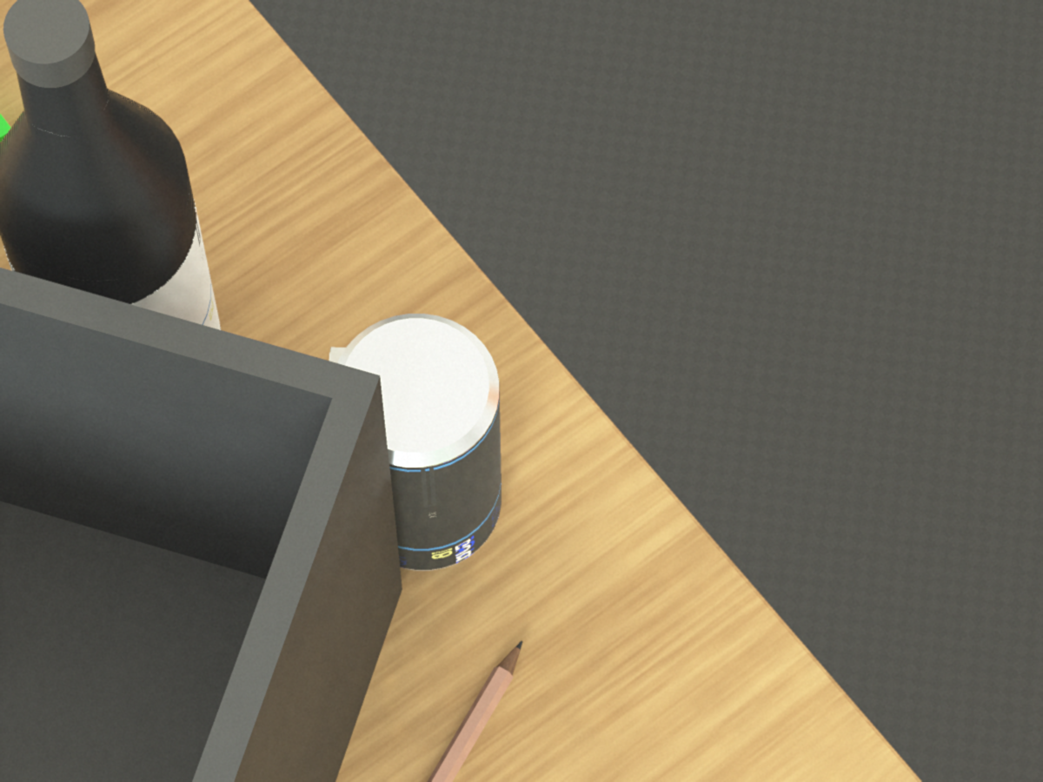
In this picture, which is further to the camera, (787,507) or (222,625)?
(787,507)

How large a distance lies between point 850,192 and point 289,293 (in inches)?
44.15

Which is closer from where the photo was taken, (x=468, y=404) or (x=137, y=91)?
(x=468, y=404)

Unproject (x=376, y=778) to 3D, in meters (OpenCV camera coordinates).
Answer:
(-0.059, 0.159, 1.325)

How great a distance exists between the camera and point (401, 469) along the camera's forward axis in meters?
1.257

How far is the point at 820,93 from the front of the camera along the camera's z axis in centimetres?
250.9

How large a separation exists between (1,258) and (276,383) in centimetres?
30.5

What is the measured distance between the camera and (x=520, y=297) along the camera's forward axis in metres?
2.438

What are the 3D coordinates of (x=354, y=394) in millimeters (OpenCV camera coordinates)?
(-60, 1, 1155)

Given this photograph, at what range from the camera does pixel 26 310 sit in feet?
3.834

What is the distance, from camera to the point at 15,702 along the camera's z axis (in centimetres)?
133.6

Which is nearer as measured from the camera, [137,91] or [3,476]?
[3,476]

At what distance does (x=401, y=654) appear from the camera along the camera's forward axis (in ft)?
4.420

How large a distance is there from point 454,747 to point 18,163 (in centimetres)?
30.8

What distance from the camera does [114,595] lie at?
4.446 ft

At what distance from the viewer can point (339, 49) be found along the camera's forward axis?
252.6 centimetres
